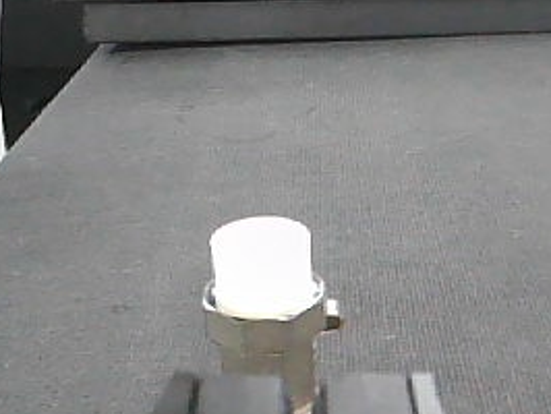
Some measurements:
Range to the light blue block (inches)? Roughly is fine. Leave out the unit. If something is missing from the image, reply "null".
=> null
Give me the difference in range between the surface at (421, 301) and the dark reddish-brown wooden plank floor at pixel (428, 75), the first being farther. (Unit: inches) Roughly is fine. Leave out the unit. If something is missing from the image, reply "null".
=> null
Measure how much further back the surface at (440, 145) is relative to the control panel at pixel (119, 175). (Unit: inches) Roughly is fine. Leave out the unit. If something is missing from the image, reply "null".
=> null
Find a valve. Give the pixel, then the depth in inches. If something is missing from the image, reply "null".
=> (262, 301), 12 inches
